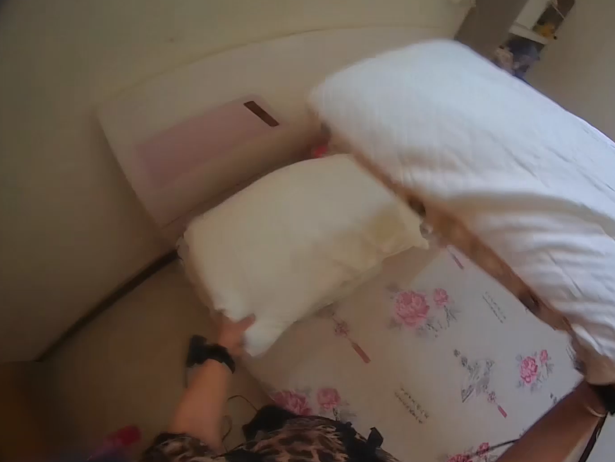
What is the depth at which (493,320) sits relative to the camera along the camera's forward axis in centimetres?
100.2

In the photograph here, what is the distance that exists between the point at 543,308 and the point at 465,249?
0.347ft

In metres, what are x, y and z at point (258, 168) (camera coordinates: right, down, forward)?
(-0.172, -0.214, 0.926)

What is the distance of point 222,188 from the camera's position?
86.8cm

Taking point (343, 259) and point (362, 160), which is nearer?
point (362, 160)

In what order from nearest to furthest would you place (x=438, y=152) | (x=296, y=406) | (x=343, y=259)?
(x=438, y=152) < (x=343, y=259) < (x=296, y=406)

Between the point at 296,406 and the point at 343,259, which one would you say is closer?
the point at 343,259

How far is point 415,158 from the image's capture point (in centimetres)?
27.4

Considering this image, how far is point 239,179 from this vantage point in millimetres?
890

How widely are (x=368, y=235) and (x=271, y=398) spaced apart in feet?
2.117

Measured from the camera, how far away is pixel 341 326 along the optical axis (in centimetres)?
95.5

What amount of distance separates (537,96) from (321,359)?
0.962 metres

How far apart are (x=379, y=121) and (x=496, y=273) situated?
0.704 feet

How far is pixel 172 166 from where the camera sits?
29.28 inches

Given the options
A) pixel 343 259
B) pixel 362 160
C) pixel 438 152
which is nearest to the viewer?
pixel 438 152

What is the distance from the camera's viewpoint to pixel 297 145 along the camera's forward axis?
99.6cm

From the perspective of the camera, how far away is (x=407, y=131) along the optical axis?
0.280 metres

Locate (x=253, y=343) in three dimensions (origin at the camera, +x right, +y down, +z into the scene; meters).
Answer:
(-0.130, 0.254, 0.589)

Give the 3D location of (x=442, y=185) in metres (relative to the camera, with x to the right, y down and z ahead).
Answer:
(0.136, -0.048, 0.254)

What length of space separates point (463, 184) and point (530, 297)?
0.129 m

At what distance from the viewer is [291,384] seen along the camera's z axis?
85.4 centimetres

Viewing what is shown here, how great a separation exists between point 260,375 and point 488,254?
2.851 ft
